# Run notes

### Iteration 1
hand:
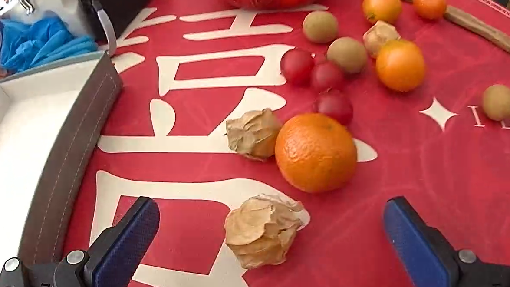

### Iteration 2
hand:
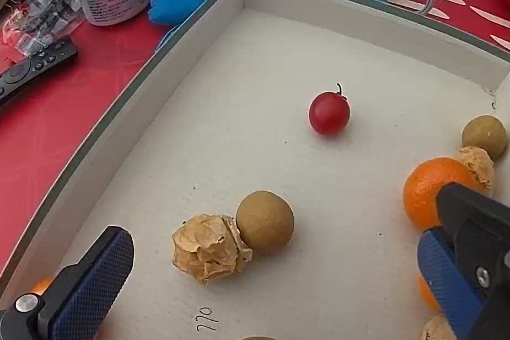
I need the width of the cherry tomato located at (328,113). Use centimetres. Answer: 2.3 cm
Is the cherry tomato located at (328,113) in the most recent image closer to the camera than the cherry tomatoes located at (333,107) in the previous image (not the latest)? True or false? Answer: False
